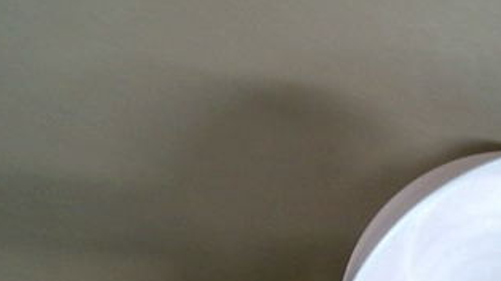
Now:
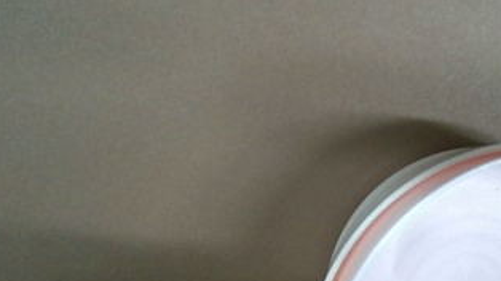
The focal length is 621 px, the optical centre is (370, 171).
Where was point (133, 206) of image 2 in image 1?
[302, 204]
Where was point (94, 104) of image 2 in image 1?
[283, 134]
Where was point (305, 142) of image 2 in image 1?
[420, 161]
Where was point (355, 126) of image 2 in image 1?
[453, 151]
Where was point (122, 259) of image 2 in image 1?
[292, 240]
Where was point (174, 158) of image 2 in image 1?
[332, 172]
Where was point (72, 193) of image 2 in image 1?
[263, 195]
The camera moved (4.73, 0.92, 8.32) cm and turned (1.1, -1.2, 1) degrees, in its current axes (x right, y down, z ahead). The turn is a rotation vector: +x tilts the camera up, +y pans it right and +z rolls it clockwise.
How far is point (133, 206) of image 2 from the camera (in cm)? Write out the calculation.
Match in image 1: (302, 204)
Lens distortion: small
With the camera's turn undone = (302, 204) rotated by (-1.1, 1.2, -1) degrees = (316, 217)
Disparity in x = 316 - 133 = 183 px
Pixels from centre = 316 - 370 = -54 px
Depth = (focal length * move right - pixels from centre * move ahead) / disparity = (621 * 4.73 - (-54) * 8.32) / 183 = (2937.33 - (-449.28)) / 183 = 3386.61 / 183 = 18.5 cm
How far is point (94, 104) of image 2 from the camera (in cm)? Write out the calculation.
Match in image 1: (283, 134)
Lens distortion: small
With the camera's turn undone = (283, 134) rotated by (-1.1, 1.2, -1) degrees = (296, 147)
Disparity in x = 296 - 94 = 202 px
Pixels from centre = 296 - 370 = -74 px
Depth = (focal length * move right - pixels from centre * move ahead) / disparity = (621 * 4.73 - (-74) * 8.32) / 202 = (2937.33 - (-615.68)) / 202 = 3553.01 / 202 = 17.6 cm
